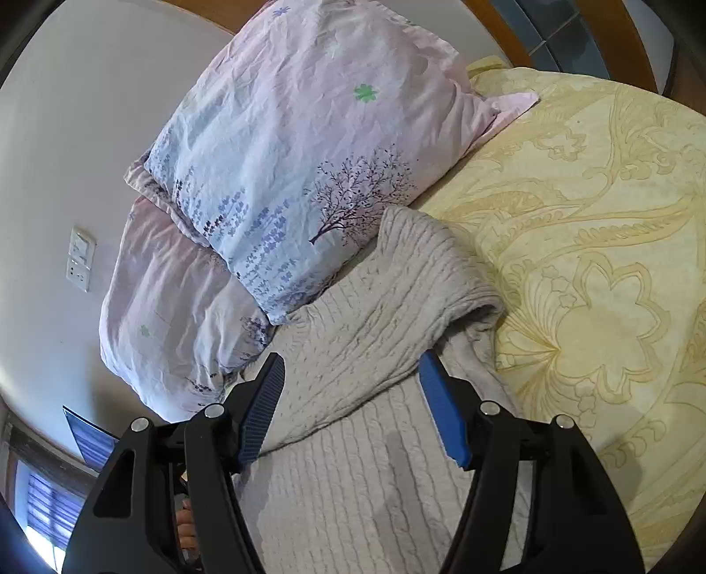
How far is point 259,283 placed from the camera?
1.173 feet

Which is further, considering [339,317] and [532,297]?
[339,317]

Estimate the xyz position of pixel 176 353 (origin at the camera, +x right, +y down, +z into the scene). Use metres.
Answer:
(-0.330, 0.121, 0.421)

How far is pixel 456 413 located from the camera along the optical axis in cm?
7.5

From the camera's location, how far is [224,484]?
46 millimetres

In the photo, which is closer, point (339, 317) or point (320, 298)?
point (339, 317)

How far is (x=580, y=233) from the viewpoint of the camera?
13.7 cm

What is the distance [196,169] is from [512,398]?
428 millimetres

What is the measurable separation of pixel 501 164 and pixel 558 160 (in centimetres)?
6.5

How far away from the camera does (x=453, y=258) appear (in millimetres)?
189

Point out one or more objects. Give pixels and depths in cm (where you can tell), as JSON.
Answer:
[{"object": "sleeve", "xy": [397, 300], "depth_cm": 23.1}, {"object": "sweater", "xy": [353, 464], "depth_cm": 18.2}, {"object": "yellow patterned bed sheet", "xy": [596, 265]}]

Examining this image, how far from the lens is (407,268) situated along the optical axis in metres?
0.231

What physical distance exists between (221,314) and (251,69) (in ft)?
1.204

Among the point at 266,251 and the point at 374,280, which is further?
the point at 266,251

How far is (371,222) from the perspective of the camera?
0.306m

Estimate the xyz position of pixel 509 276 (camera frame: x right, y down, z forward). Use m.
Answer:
(0.113, -0.009, 0.174)

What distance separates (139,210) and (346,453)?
0.467m

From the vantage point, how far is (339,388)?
242mm
